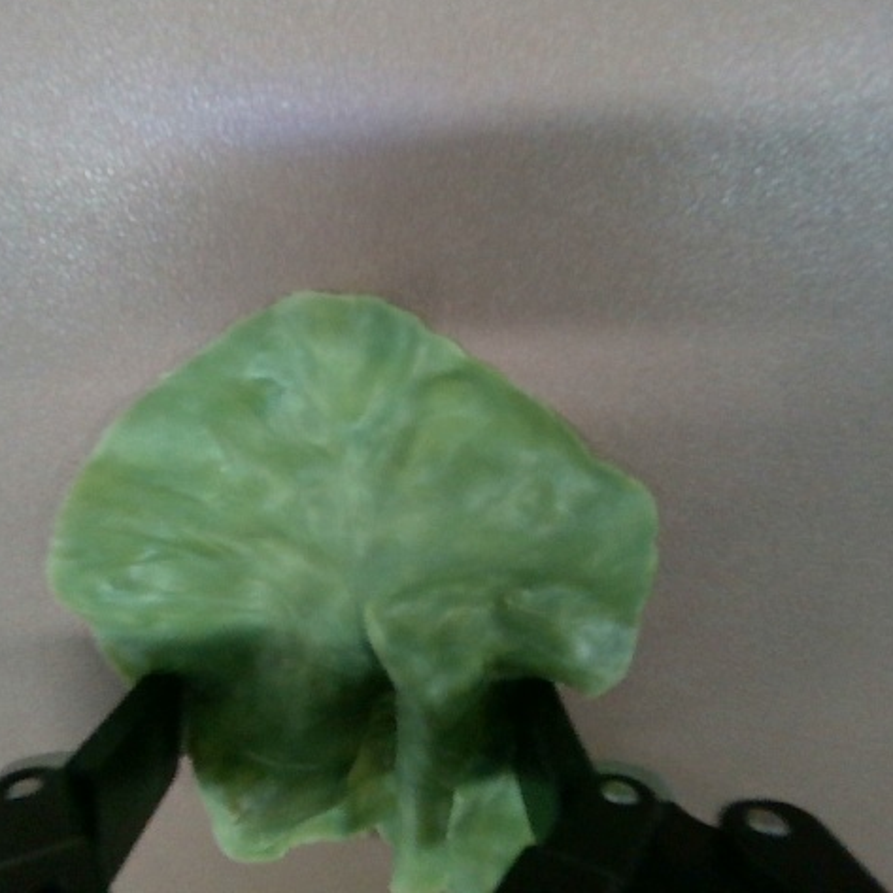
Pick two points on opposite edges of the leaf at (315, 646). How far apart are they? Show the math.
Real size ≈ 9.8 cm
Edges: (207, 809), (497, 374)
Size in pixels = √((497 - 207)² + (809 - 374)²) = 523 px
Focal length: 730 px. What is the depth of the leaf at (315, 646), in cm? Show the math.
Depth = focal length × real size / size in pixels = 730 × 9.8 / 523 = 13.7 cm
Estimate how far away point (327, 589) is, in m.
0.13
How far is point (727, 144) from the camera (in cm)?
11.7
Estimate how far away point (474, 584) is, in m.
0.13
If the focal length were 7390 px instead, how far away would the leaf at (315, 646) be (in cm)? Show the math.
Depth = focal length × real size / size in pixels = 7390 × 9.8 / 523 = 138.5 cm
